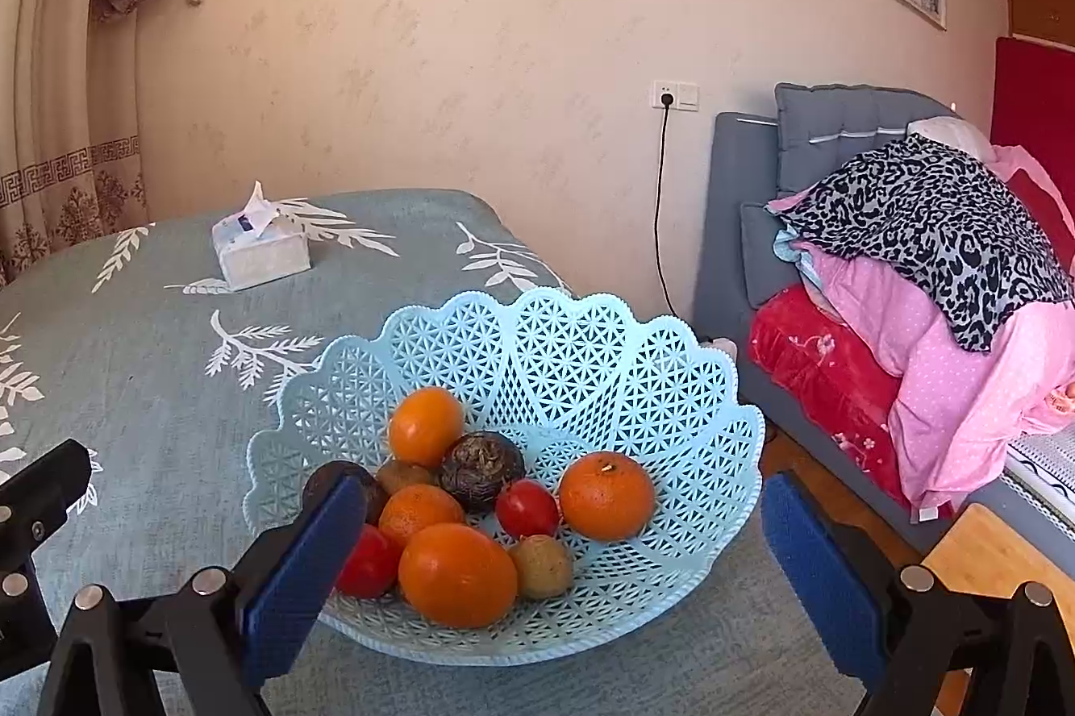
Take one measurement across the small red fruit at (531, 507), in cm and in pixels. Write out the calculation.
Actual size ≈ 2.5 cm
Edges: (495, 512), (557, 504)
Apparent size = sqrt((557 - 495)^2 + (512 - 504)^2) = 63 px
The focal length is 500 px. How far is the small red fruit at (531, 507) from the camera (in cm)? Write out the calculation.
Distance from the camera = focal length * actual size / apparent size = 500 * 2.5 / 63 = 19.8 cm
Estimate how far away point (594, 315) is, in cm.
27.7
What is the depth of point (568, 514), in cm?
19.0
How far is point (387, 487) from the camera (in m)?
0.20
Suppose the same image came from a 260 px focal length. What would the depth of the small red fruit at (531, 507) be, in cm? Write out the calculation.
Distance from the camera = focal length * actual size / apparent size = 260 * 2.5 / 63 = 10.3 cm
